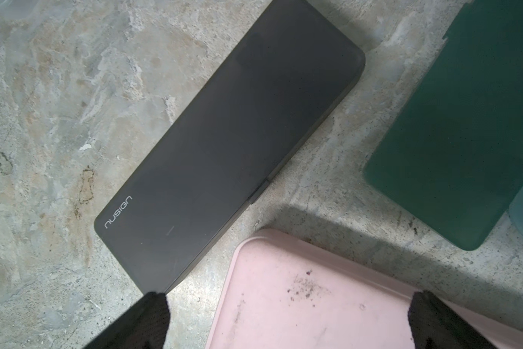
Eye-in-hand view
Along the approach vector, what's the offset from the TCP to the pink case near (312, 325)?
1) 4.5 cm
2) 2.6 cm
2)
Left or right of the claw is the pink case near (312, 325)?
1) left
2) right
2)
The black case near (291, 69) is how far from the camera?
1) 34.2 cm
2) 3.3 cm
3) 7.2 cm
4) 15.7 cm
4)
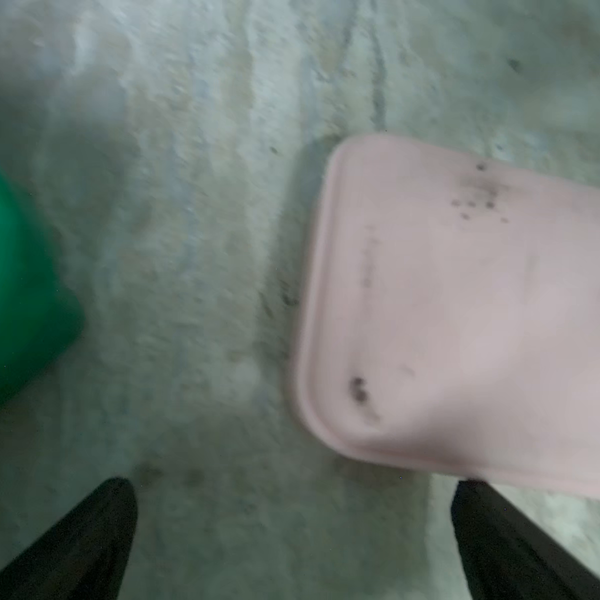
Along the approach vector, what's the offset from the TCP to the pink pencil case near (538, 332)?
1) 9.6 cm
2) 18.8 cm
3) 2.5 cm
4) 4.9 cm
3)
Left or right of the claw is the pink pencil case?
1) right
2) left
1)
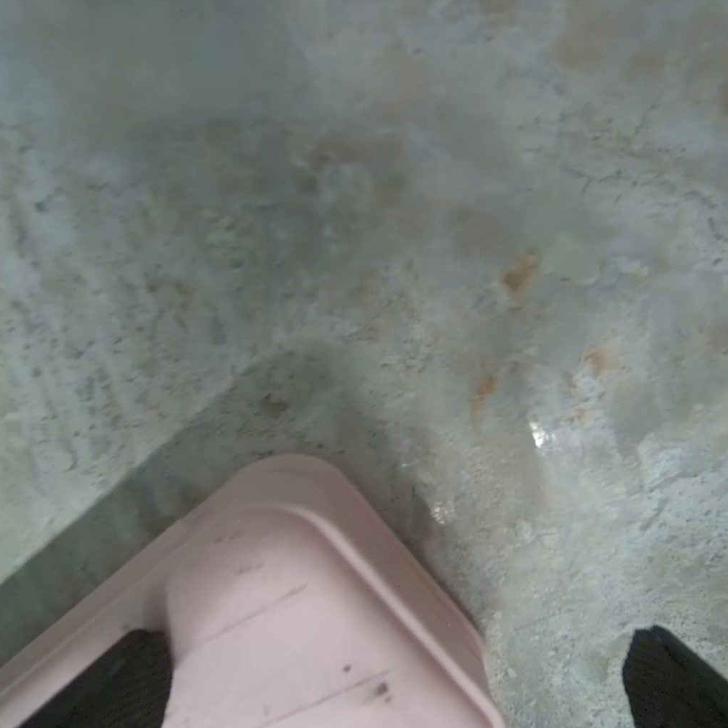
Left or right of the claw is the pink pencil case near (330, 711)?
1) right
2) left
2)
